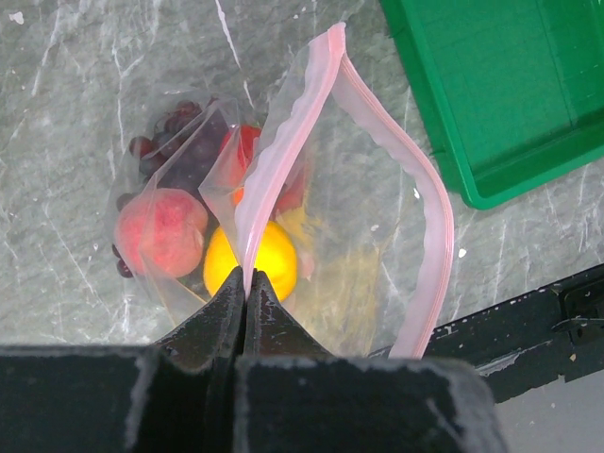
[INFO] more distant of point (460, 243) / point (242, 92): point (460, 243)
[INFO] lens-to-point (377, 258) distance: 18 inches
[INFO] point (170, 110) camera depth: 15 inches
